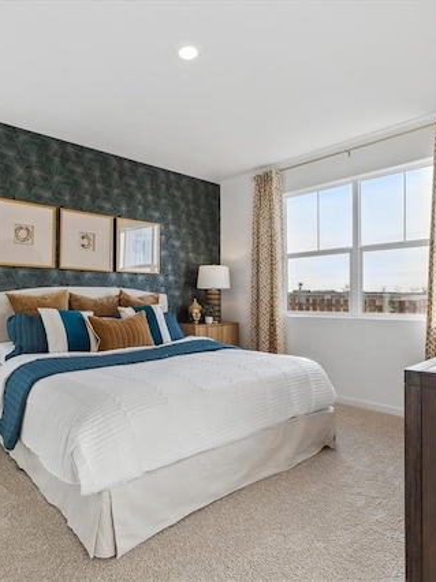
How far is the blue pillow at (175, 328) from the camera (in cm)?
371.1
